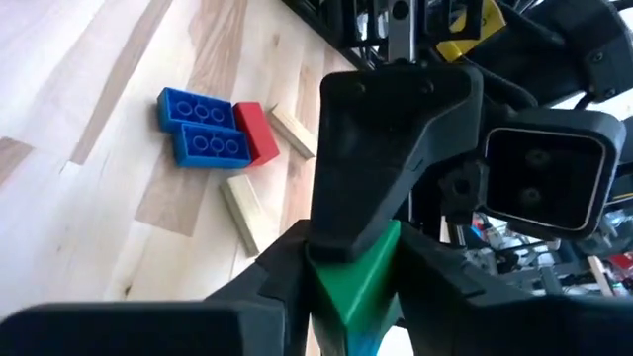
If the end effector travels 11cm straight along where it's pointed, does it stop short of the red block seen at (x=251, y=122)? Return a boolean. true
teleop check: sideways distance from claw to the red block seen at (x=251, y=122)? 8.2cm to the left
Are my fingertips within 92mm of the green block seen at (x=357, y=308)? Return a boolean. true
